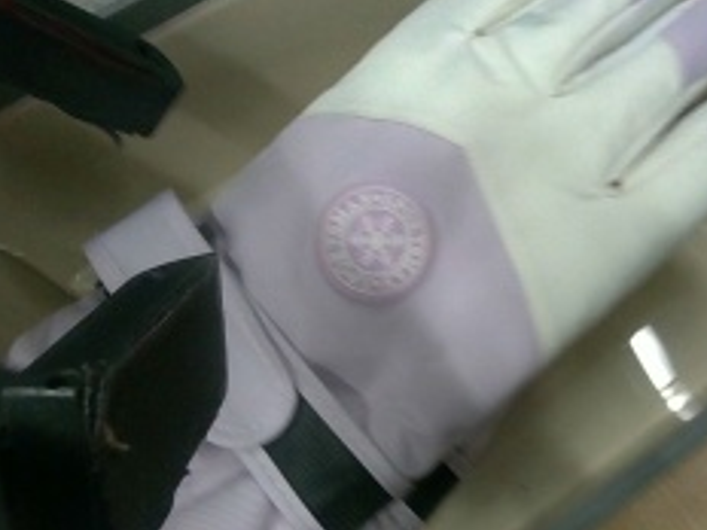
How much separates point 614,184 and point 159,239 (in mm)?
116

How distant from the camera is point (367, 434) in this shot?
156mm

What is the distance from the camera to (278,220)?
0.565 ft

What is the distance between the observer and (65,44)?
0.148m

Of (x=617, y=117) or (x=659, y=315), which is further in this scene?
(x=659, y=315)

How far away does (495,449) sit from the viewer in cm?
21.0

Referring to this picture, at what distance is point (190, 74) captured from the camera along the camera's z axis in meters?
0.230

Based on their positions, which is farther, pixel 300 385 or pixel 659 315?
pixel 659 315

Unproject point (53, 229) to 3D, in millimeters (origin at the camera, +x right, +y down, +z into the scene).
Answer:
(-102, -12, 236)

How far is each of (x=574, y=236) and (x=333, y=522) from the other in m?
0.089

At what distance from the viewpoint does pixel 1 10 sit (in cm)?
14.0

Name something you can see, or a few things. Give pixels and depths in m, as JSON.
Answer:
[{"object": "glove", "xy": [486, 205], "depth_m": 0.166}]

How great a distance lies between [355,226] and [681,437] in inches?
3.44

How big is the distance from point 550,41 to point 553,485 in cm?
13.3

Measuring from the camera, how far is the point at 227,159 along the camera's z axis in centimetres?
26.0

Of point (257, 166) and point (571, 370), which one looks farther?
point (571, 370)

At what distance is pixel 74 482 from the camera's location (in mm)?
66

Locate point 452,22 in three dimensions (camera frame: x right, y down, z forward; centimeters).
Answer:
(2.9, -6.9, 18.7)
